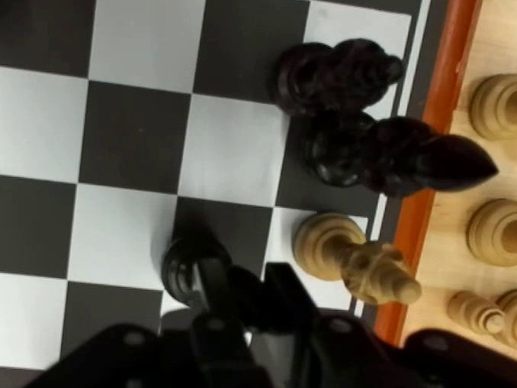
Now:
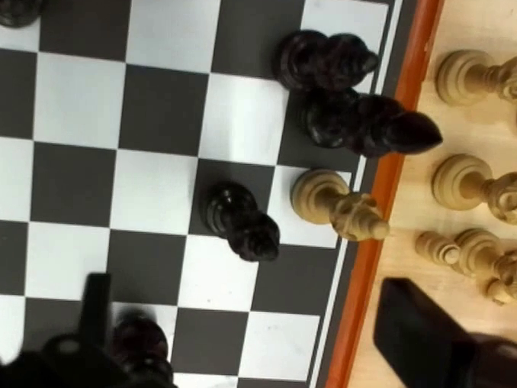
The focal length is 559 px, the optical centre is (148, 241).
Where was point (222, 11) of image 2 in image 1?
[206, 20]
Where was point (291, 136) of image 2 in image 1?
[293, 171]
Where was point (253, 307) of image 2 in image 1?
hidden
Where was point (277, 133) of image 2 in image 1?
[275, 167]
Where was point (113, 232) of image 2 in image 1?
[71, 285]
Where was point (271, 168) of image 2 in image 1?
[268, 210]
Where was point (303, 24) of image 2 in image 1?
[307, 37]
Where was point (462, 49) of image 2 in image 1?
[500, 73]
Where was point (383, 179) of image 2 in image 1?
[408, 226]
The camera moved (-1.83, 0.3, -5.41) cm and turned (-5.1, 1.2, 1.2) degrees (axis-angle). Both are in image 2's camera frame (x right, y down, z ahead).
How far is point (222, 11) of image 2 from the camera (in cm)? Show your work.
In image 1: (206, 20)
Lens distortion: small
Without the rotation = (206, 20) rotated by (5.1, -1.2, -1.2) degrees = (191, -40)
Shift in y = -40 - 11 = -51 px
Pixels from centre = -40 - 241 = -281 px
Depth = (focal length · move down - pixels from centre · move ahead) / shift = (559 · 0.3 - (-281) · (-5.41)) / (-51) = (167.7 - 1520.21) / (-51) = -1352.51 / (-51) = 26.5 cm
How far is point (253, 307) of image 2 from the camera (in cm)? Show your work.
In image 1: hidden, so can't triangulate
Estimated depth ≈ 30.5 cm
